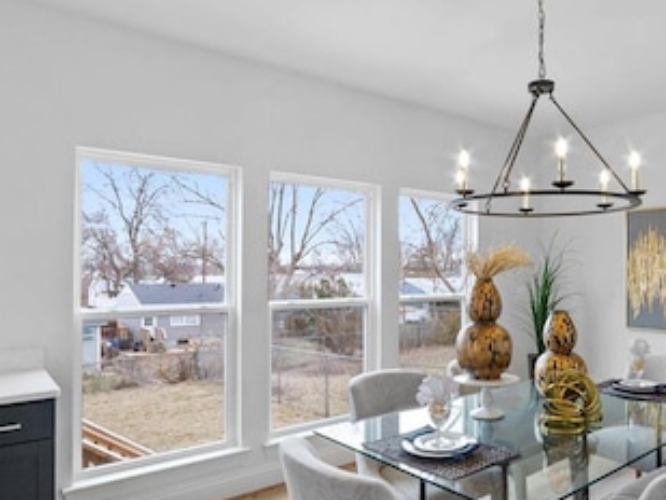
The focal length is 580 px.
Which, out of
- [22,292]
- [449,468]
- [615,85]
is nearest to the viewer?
[449,468]

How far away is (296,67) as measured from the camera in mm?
3789

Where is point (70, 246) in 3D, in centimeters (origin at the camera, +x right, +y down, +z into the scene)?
(-129, -1, 327)

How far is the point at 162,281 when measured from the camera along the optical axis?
3565 mm

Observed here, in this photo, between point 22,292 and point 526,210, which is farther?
point 22,292

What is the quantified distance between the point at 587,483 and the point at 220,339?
247 centimetres

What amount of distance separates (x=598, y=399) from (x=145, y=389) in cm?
247

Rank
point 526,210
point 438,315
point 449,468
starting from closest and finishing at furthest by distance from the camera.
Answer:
point 449,468, point 526,210, point 438,315

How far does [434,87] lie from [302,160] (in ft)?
3.42

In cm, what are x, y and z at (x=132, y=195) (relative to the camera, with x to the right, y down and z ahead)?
(-107, -30, 353)

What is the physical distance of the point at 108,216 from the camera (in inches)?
137

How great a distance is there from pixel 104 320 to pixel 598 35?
3084 millimetres

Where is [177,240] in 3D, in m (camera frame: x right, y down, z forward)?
(-0.86, -0.05, 3.62)

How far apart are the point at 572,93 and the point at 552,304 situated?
179cm

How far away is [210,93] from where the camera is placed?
363cm

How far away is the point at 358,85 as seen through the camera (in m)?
4.04

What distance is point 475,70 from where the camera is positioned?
11.8 ft

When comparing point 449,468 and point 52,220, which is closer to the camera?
point 449,468

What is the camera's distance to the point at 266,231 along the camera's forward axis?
3.77 metres

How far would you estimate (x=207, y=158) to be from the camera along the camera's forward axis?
3.61m

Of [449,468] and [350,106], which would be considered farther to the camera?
[350,106]

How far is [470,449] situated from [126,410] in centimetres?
217

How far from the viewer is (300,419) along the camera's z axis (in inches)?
155
